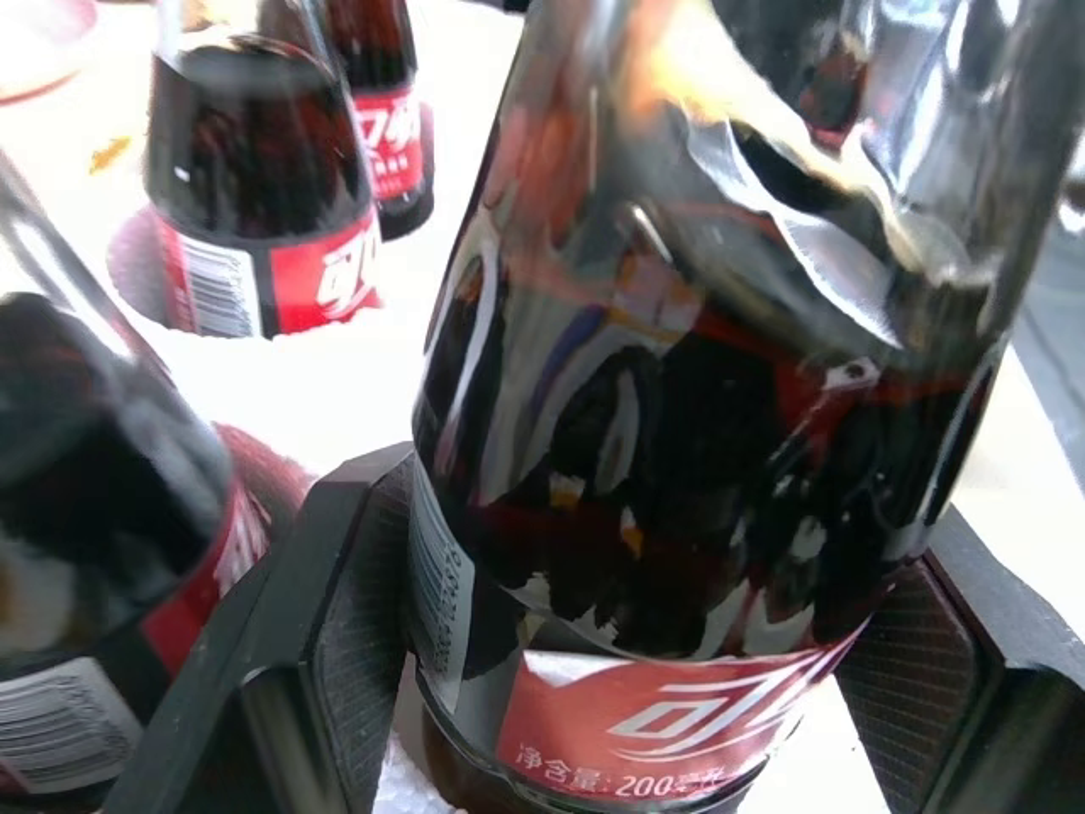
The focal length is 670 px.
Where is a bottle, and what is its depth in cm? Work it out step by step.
Position in the image: (258, 178)
Endpoints: (147, 182), (360, 141)
Span in the image = √((360 − 147)² + (182 − 141)²) = 217 px
Real span ≈ 4.7 cm
Depth = focal length × real span ÷ span in the image = 670 × 4.7 ÷ 217 = 14.5 cm
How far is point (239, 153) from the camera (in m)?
0.139
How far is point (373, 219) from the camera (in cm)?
16.6
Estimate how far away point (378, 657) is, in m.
0.076
